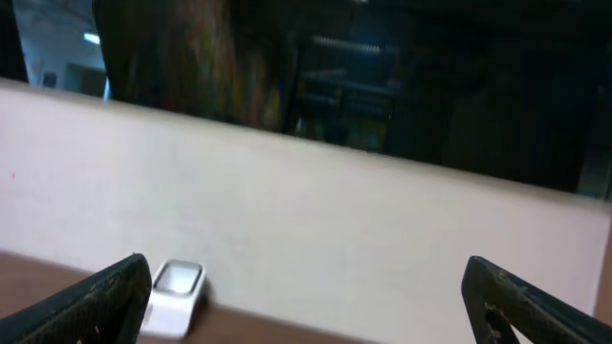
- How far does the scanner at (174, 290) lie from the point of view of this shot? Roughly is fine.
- 21 inches.
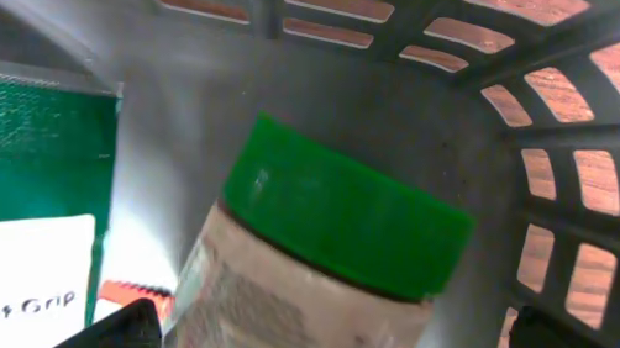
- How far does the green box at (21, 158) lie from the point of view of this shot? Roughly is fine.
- 5 inches.
